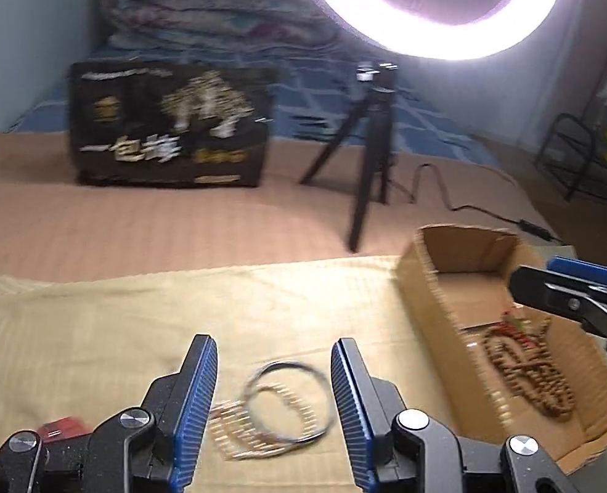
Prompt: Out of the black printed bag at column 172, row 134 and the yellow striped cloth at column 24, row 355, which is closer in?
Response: the yellow striped cloth

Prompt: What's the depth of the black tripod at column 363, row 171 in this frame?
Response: approximately 39.9 centimetres

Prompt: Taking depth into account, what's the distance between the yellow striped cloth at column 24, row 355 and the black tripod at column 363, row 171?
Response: approximately 36.7 centimetres

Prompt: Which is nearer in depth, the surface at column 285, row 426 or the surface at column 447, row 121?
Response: the surface at column 285, row 426

